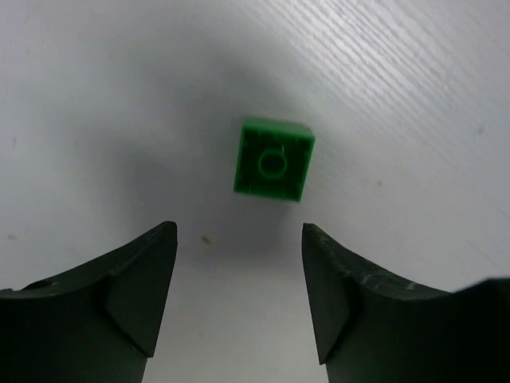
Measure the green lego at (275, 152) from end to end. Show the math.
Actual size ~ 3.6 cm
Edges: (269, 197), (280, 121)
Size in the image = sqrt((280 - 269)**2 + (197 - 121)**2) = 77 px
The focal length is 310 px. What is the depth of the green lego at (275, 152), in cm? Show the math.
Depth = focal length * actual size / size in the image = 310 * 3.6 / 77 = 14.5 cm
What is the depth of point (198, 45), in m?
0.140
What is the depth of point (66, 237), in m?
0.188
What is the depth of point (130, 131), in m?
0.158
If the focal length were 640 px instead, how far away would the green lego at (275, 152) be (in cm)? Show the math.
Depth = focal length * actual size / size in the image = 640 * 3.6 / 77 = 29.9 cm
